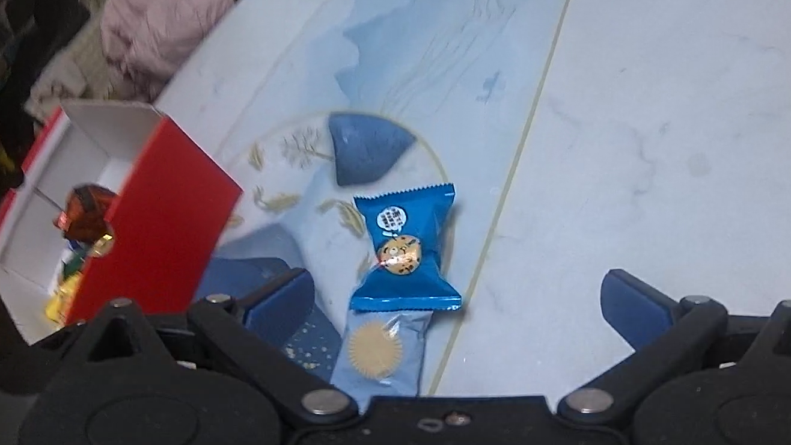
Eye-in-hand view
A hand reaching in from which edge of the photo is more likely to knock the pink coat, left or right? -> Left
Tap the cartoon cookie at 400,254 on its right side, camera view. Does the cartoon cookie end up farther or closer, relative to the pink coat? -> Closer
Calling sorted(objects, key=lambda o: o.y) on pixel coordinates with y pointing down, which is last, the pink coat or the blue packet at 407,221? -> The blue packet
